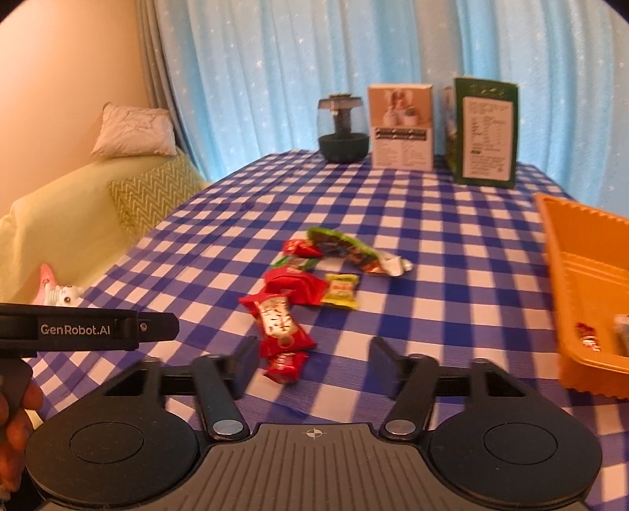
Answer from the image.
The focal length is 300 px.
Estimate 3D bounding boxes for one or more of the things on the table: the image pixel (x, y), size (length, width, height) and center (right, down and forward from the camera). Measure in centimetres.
red candy packet: [281, 333]; [5.4, 4.0, 3.3]; [-3.0, 5.7, 23.2] cm

